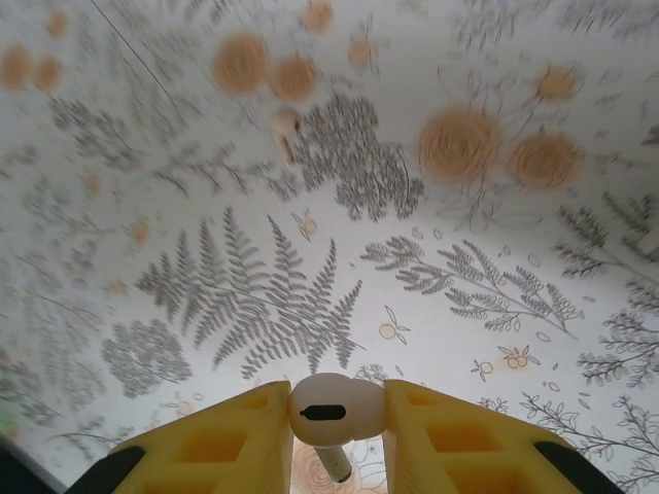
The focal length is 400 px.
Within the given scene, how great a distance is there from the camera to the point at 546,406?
0.625ft

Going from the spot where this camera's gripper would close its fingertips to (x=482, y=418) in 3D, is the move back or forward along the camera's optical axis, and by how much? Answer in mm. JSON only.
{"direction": "back", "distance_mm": 23}

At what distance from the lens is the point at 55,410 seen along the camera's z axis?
0.29 meters

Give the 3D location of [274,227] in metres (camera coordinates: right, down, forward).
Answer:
(-0.035, -0.011, 0.242)

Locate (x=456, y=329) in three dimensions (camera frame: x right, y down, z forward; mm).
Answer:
(64, 43, 205)

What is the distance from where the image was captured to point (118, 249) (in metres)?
0.28

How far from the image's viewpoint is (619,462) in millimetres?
180

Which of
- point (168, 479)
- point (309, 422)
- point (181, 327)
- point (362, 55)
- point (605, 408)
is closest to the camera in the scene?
point (168, 479)

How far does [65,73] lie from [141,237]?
0.15m

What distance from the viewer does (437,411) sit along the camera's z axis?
7.4 centimetres

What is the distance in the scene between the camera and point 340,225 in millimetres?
228

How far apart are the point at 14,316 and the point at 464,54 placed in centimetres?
37.1

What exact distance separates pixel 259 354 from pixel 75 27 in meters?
0.29

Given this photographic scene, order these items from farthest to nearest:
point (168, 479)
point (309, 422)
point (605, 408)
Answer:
point (605, 408)
point (309, 422)
point (168, 479)

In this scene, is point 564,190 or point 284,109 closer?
point 564,190

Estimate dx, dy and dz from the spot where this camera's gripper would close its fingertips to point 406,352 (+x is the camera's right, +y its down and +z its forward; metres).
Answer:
(0.038, 0.021, 0.120)

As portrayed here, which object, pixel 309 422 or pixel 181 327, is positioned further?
pixel 181 327

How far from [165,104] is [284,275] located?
0.483 feet

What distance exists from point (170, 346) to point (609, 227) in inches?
10.19

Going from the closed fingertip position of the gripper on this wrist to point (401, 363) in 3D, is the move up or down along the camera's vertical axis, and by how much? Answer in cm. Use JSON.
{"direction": "down", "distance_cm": 2.7}

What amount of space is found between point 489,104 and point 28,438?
0.39 meters

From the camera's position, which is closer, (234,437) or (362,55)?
(234,437)

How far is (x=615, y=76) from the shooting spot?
18.7cm

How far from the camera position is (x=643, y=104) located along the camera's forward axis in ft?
0.60

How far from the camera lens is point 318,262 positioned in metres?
0.23

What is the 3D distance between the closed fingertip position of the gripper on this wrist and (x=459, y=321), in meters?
0.13

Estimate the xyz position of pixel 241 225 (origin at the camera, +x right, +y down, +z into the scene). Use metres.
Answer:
(-0.056, -0.013, 0.249)
